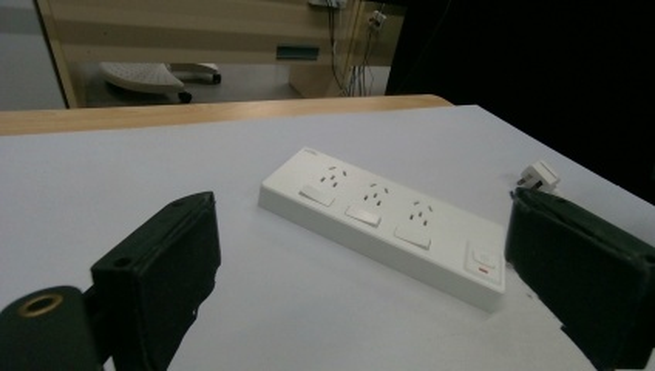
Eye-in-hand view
What is the depth value of the power strip seen at (386, 215)? (Unit: metres)
0.292
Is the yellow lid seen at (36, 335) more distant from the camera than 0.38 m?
yellow lid not found
Distance of the point at (408, 204) relative to the point at (244, 215)? (Unit: metres)
0.148
